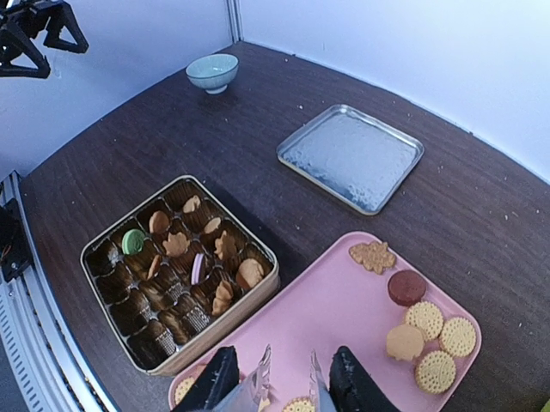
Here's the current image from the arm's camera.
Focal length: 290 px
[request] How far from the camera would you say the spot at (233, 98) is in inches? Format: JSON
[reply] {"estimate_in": 22.2}
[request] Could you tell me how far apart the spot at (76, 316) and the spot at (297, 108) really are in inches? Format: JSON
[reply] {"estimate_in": 19.8}
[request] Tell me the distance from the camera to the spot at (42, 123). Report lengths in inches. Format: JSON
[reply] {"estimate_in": 19.5}
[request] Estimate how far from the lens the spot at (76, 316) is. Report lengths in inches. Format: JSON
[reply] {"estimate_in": 11.9}
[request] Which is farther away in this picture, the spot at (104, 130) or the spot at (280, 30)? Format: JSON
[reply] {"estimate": "spot at (280, 30)"}
